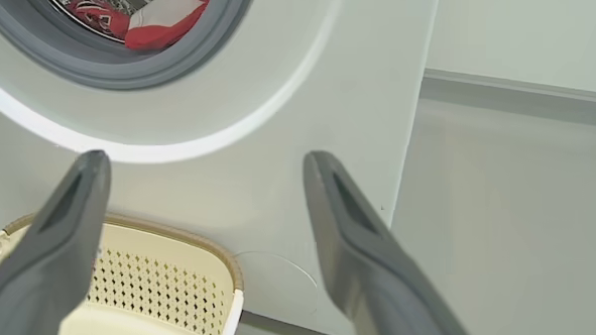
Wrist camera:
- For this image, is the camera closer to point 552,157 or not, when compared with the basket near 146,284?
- Nope
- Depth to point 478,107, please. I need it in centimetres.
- 113.4 cm
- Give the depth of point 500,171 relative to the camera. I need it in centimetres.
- 94.4 cm
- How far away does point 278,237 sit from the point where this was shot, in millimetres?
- 514 mm
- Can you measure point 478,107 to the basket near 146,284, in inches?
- 32.7 in
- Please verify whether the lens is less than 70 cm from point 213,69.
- Yep
